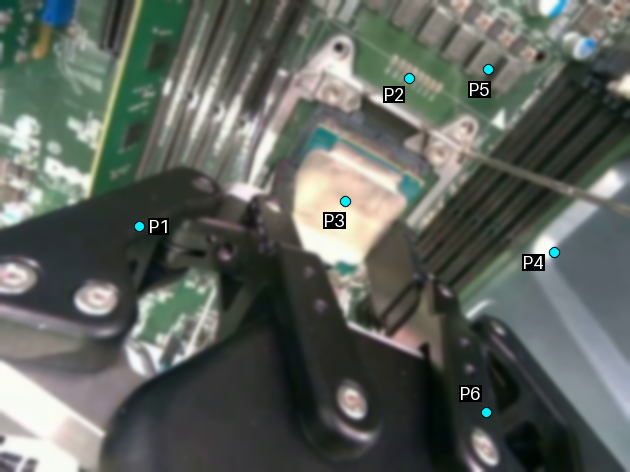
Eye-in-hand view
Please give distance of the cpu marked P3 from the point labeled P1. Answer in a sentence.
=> Measured point to point, the cpu marked P3 and the point labeled P1 are 8.1 centimeters apart.
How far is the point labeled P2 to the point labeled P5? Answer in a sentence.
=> Measured point to point, the point labeled P2 and the point labeled P5 are 2.6 centimeters apart.
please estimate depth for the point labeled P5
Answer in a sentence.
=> From the lens, the point labeled P5 is about 13.1 centimeters away.
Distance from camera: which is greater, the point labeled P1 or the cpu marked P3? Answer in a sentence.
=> Of the point labeled P1 and the cpu marked P3, the more distant from the viewpoint is the cpu marked P3.
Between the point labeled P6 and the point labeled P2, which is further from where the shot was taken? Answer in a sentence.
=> Of the point labeled P2 and the point labeled P6, the more distant from the viewpoint is the point labeled P2.
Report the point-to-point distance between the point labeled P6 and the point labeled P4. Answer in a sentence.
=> From the point labeled P6 to the point labeled P4 it is 12.1 centimeters.
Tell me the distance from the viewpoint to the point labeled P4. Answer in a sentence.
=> In camera coordinates, the point labeled P4 has a depth of 16.9 centimeters.
